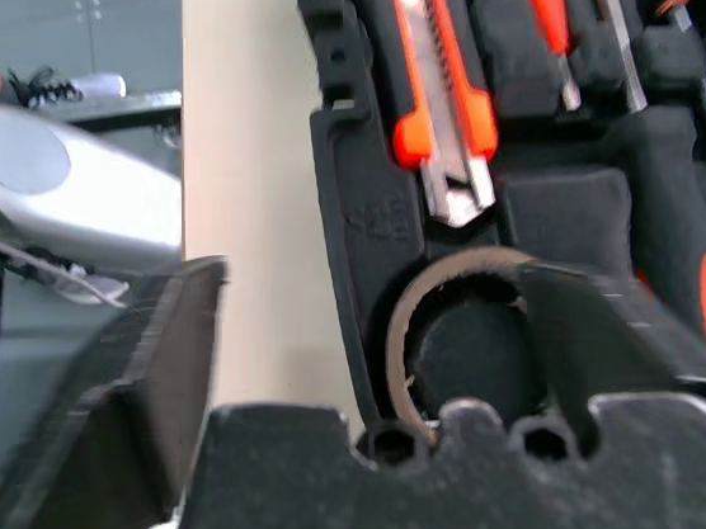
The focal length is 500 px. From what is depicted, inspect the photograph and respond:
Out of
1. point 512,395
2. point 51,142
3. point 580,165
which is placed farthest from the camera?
point 51,142

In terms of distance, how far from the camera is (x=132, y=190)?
0.37 meters

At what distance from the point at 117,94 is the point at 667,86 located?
112.4 centimetres

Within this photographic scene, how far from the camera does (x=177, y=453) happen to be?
7.0 cm

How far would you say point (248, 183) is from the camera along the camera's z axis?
6.50 inches

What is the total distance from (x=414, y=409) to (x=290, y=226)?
0.07m

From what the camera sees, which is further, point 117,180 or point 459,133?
point 117,180

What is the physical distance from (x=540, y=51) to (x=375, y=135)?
0.06 m

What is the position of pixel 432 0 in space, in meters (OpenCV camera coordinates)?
(0.025, -0.084, 0.160)

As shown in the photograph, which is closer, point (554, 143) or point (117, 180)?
point (554, 143)

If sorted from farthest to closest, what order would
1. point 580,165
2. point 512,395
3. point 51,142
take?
point 51,142 > point 580,165 > point 512,395

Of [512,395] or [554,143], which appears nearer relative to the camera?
[512,395]

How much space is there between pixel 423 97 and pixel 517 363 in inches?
3.08

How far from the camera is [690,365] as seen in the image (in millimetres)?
63

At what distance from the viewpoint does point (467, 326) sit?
13.2 cm

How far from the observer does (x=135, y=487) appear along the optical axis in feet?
0.21

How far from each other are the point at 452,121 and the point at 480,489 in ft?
0.39

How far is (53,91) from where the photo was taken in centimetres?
102.2

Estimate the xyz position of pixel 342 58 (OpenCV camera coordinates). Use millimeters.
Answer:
(-3, -61, 148)

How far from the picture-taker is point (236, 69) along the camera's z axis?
0.18 meters

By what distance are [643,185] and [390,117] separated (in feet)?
0.24

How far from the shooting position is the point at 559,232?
13.5 centimetres

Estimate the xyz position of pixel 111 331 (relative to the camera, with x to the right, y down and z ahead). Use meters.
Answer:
(-0.033, 0.009, 0.068)
